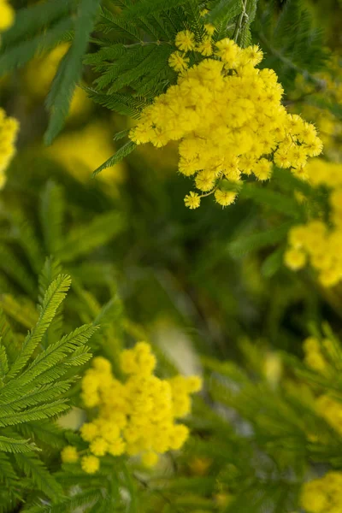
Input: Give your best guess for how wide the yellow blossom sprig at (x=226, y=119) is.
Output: ~4.1 centimetres
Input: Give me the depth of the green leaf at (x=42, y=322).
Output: ~21.8 centimetres
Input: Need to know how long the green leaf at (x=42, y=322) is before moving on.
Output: ~3.6 centimetres
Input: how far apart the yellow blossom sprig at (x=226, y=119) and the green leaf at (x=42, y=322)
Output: ~8.2 centimetres
